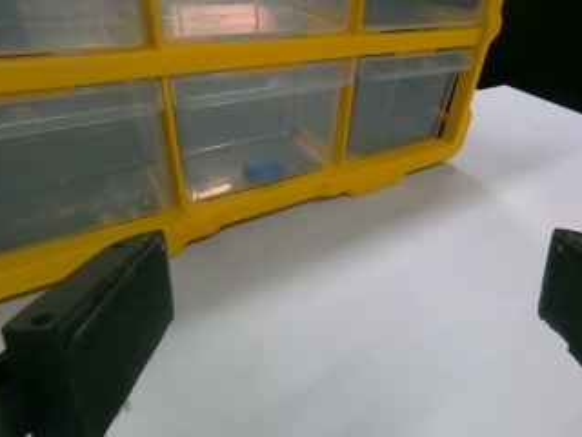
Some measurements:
(1) Say how far the box at (202,219) is from the spot at (117,255). Tell me briefly.
Solution: The distance separating the box at (202,219) and the spot at (117,255) is roughly 170 mm.
(2) i need the depth for the box at (202,219)
Tell me briefly.
Solution: The camera is separated from the box at (202,219) by 250 mm.
(3) What's the distance from my viewpoint to the spot at (533,255)? Tell me briefly.
Solution: The spot at (533,255) has a depth from the camera of 266 mm.
(4) Where along the depth axis is the spot at (530,213), counting from the camera? Tell me briefly.
Solution: In camera coordinates, the spot at (530,213) has a depth of 309 mm.
